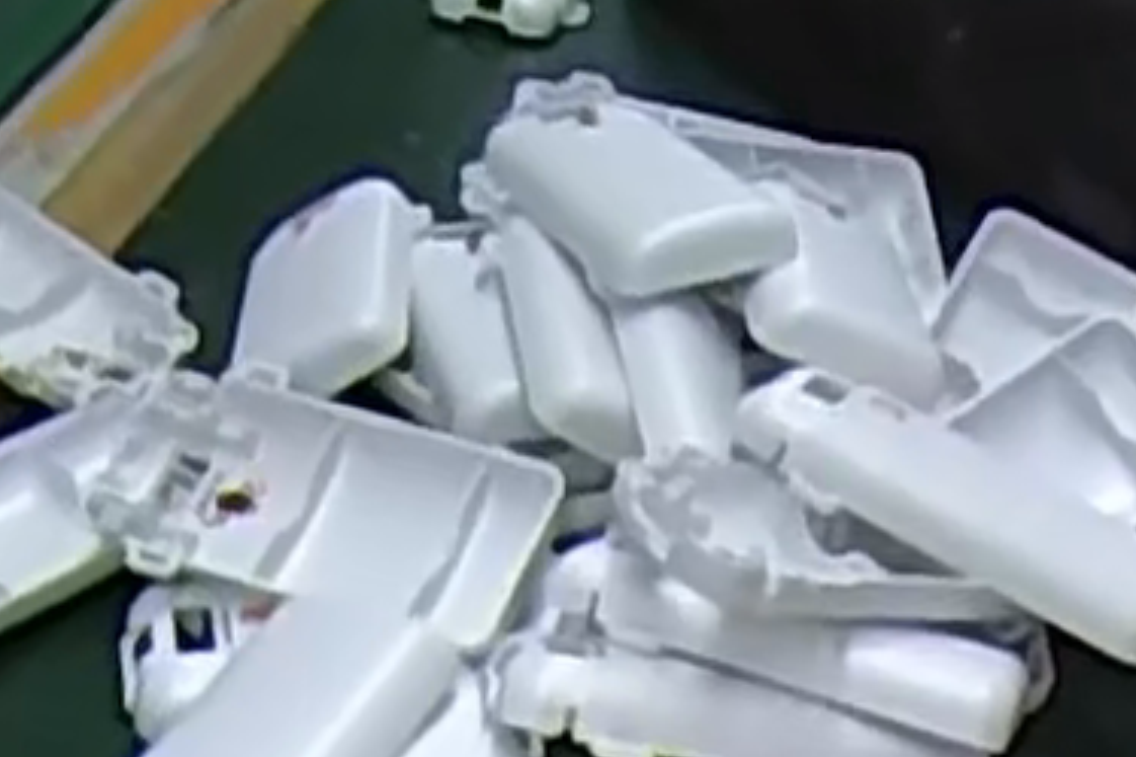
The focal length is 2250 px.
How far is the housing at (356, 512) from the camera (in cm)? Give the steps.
Endpoints: (109, 458), (533, 557)
Real span: about 8.8 cm
Span in pixels = sqrt((533 - 109)^2 + (557 - 458)^2) = 435 px
Depth = focal length * real span / span in pixels = 2250 * 8.8 / 435 = 45.5 cm
